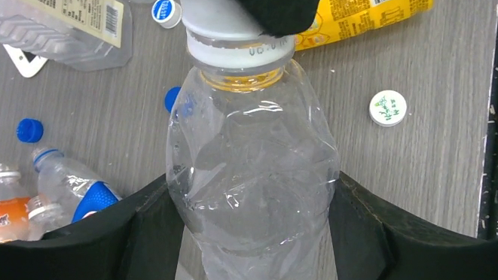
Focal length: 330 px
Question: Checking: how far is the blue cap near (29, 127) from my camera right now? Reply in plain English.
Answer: Depth: 401 millimetres.

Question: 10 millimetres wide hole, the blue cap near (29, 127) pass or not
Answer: Nope.

